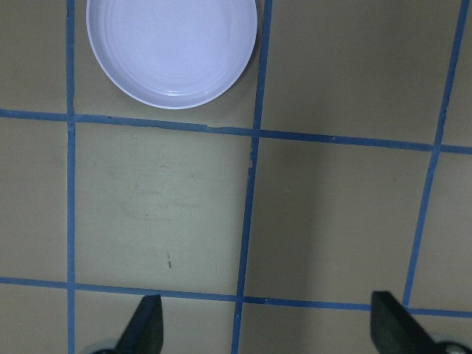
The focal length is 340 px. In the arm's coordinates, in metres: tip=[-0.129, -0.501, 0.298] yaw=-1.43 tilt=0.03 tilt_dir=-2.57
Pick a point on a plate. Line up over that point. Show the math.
Plate: at (174, 54)
Going straight down, the gripper lands at: (245, 188)
Gap right in the picture ≈ -0.087 m
Gap up in the picture ≈ 0.173 m
Picture right, in the arm's axes = (cos(yaw), sin(yaw)) = (cos(-1.43), sin(-1.43)) = (0.140, -0.990)
Picture up, in the arm's axes = (-sin(yaw), cos(yaw)) = (0.990, 0.140)
Move = gap right × picture right + gap up × picture up = -0.087 × (0.140, -0.990) + 0.173 × (0.990, 0.140) = (0.159, 0.110) m
New position = tip + move = (-0.129, -0.501) + (0.159, 0.110) = (0.030, -0.391) m
Distance to move = √(0.159² + 0.110²) = 0.193 m
Lined up before the move (within 0.02 m)? 0.193 ≥ 0.02, so no
